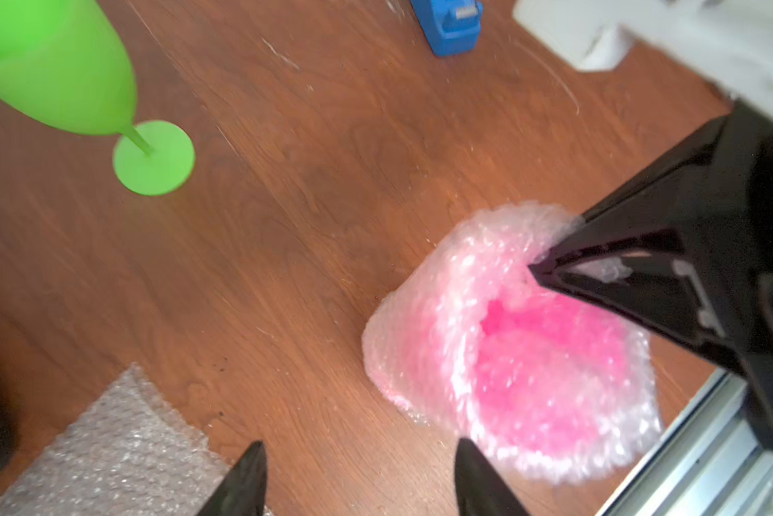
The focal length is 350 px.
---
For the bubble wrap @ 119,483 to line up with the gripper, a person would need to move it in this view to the right.
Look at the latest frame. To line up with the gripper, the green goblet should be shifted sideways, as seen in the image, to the right.
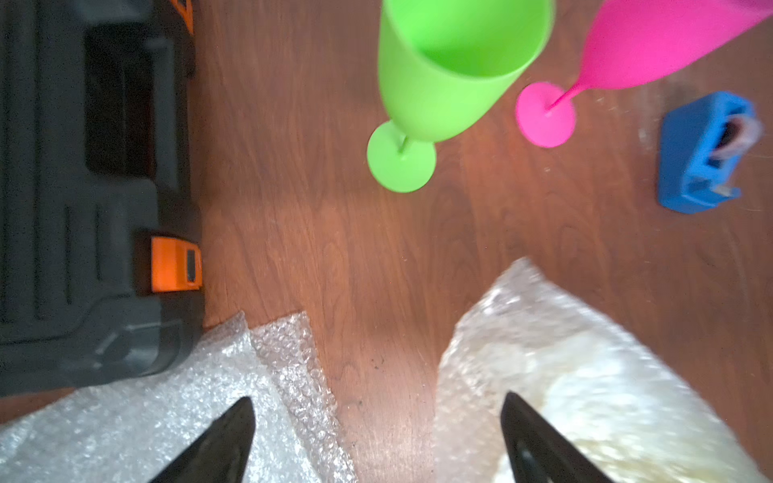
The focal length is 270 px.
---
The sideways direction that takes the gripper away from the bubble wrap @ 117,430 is right.
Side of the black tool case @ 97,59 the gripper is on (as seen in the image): right
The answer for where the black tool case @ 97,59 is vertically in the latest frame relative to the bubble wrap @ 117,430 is up.
